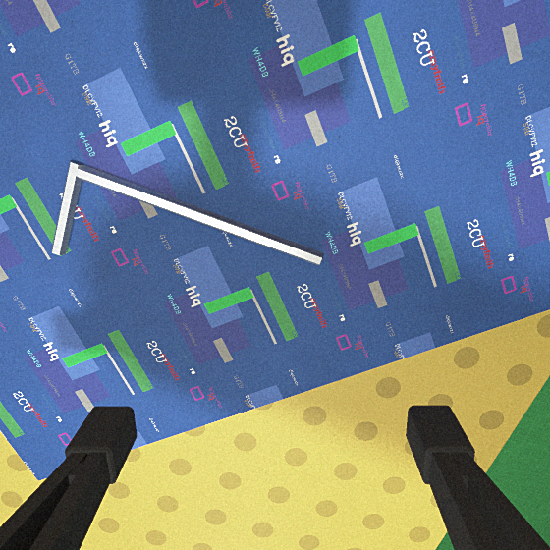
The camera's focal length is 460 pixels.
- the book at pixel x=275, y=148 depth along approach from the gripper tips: 32 mm
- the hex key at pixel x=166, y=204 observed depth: 123 mm
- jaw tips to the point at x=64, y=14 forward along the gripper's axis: 31 mm
